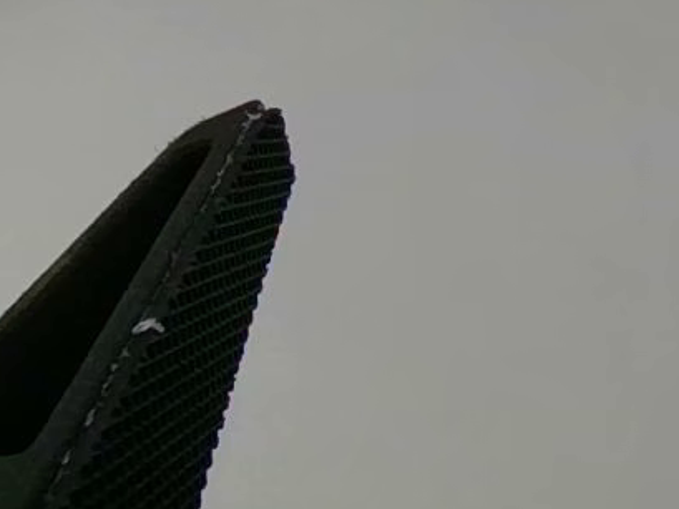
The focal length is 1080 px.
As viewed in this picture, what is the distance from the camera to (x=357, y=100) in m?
0.379

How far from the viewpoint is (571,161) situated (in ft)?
1.100

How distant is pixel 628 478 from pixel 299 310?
104mm

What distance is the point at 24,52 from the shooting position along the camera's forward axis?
43.7 cm

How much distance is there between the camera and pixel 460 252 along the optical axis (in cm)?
31.3

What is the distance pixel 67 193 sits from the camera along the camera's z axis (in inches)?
14.39

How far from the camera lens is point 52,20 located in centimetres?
45.2

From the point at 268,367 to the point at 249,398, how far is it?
11 mm

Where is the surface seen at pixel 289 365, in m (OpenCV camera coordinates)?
(-0.011, 0.028, 0.293)

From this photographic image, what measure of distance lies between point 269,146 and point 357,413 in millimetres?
161

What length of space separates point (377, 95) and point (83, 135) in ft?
0.318

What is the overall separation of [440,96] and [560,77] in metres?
0.042

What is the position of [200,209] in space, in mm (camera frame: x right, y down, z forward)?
(-13, -4, 110)

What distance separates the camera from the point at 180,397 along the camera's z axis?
0.101 meters

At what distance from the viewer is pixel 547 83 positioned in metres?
0.369

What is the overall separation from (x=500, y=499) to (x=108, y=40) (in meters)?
0.261

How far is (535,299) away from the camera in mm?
294

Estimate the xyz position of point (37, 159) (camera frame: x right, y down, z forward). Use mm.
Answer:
(-94, -32, 382)
